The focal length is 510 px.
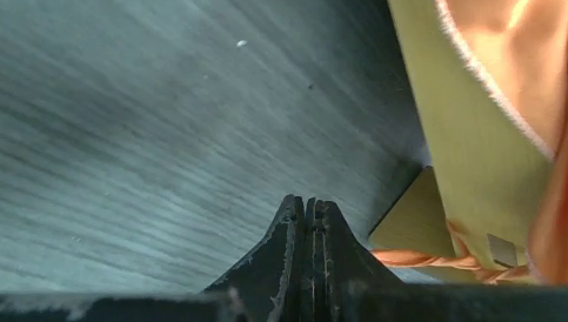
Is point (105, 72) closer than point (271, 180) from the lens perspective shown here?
Yes

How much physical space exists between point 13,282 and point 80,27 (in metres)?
0.075

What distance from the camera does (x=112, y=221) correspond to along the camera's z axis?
0.546 feet

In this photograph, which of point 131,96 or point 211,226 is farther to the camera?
point 211,226

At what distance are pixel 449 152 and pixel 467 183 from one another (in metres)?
0.017

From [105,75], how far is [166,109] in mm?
23

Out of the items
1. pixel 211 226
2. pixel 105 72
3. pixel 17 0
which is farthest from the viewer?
pixel 211 226

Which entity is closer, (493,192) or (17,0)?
(17,0)

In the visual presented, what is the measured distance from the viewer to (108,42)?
0.148 metres

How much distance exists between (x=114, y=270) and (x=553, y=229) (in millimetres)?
145

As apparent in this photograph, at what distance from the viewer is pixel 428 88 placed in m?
0.171

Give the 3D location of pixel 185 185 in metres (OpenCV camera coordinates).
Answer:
(-0.034, 0.008, 0.182)

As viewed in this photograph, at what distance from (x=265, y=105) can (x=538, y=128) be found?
0.098m

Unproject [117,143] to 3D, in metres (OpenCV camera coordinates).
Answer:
(-0.051, -0.005, 0.159)

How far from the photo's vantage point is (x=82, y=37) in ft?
0.468

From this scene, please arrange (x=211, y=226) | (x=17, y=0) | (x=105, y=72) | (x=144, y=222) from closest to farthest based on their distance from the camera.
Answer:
(x=17, y=0), (x=105, y=72), (x=144, y=222), (x=211, y=226)

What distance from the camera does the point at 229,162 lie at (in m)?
0.193

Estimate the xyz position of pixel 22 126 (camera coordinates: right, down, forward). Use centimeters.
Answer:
(-6.9, -0.9, 13.9)

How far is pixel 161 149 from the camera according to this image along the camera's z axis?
0.171 m

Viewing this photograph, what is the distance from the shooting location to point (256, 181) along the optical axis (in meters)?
0.206

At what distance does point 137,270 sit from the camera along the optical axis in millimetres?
178

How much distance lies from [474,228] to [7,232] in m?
0.175

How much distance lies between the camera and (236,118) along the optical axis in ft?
0.621
